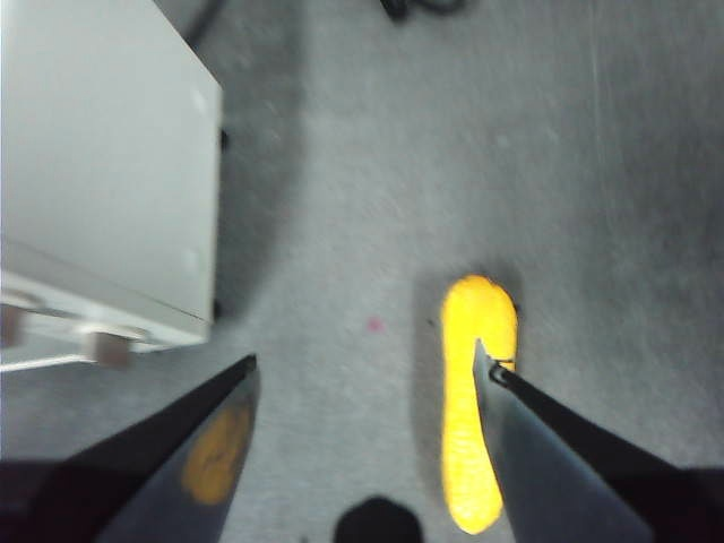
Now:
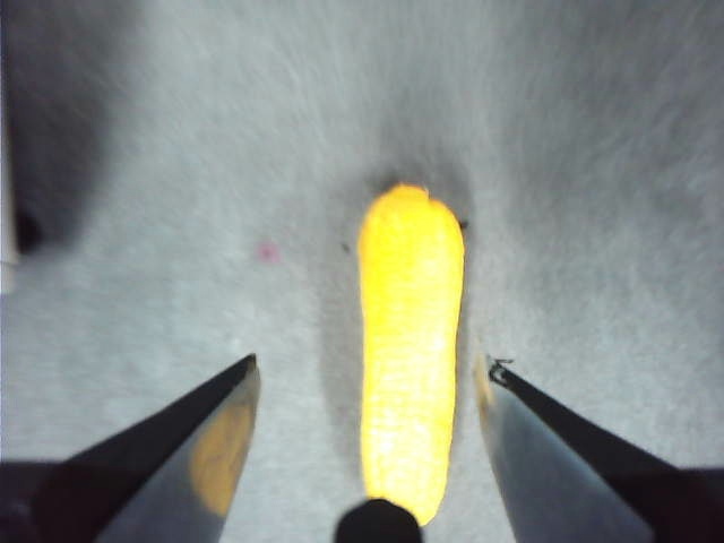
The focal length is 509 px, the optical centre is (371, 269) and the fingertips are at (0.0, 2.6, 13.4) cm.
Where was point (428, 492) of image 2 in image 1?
[487, 503]
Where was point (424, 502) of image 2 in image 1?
[484, 511]
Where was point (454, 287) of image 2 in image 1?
[508, 340]
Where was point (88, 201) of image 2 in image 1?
[255, 290]
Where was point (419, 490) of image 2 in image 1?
[480, 500]
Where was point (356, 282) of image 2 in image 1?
[438, 344]
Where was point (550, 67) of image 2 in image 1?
[573, 205]
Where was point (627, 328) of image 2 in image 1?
[642, 384]
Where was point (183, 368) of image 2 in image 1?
[309, 406]
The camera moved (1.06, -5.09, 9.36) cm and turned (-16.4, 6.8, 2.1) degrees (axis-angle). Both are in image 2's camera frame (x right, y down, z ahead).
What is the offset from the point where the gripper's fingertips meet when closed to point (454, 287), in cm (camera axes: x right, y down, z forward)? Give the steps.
Match in image 1: (508, 340)
Lens distortion: small
Without the rotation = (508, 340) rotated by (16.4, -6.8, -2.1) degrees = (445, 189)
Shift in y = 189 − 287 = -98 px
Pixels from centre = 189 − 269 = -80 px
Depth = (focal length × move down − pixels from centre × move ahead) / shift = (509 × (-5.09) − (-80) × 9.36) / (-98) = (-2590.81 − (-748.8)) / (-98) = -1842.01 / (-98) = 18.8 cm
Right of the camera = (x − centre x) × depth / focal length = (454 − 371) × 18.8 / 509 = 3.1 cm
Down from the camera = (y − centre y) × depth / focal length = (287 − 269) × 18.8 / 509 = 0.7 cm
Offset = (right, down, depth) − fingertips = (3.1, 0.7, 18.8) − (0.0, 2.6, 13.4) = (3.1, -1.9, 5.4) cm
Between the fingers? no
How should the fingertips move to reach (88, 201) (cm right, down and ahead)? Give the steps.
Match in image 1: (255, 290)
Lens distortion: small
Without the rotation = (255, 290) rotated by (16.4, -6.8, -2.1) degrees = (183, 145)
Shift in x = 183 − 88 = 95 px
Pixels from centre = 183 − 371 = -188 px
Depth = (focal length × move right − pixels from centre × move ahead) / shift = (509 × 1.06 − (-188) × 9.36) / 95 = (539.54 − (-1759.68)) / 95 = 2299.22 / 95 = 24.2 cm
Right of the camera ≈ -13.3 cm
Down from the camera ≈ -3.2 cm
Offset = (right, down, depth) − fingertips = (-13.3, -3.2, 24.2) − (0.0, 2.6, 13.4) = (-13.3, -5.8, 10.8) cm
Between the fingers? no
